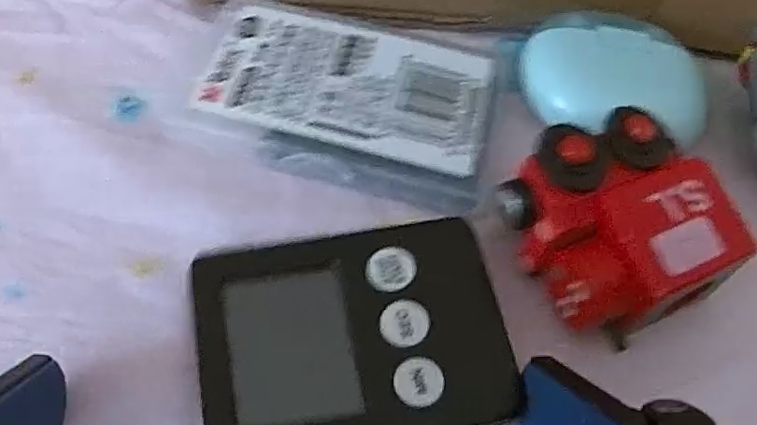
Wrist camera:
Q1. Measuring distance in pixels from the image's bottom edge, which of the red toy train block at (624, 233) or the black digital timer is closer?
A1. the black digital timer

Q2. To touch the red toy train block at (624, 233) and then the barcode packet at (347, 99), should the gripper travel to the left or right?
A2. left

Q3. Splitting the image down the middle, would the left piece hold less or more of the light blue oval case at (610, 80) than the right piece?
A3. less

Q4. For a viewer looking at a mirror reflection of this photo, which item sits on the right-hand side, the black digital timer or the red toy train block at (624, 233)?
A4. the black digital timer

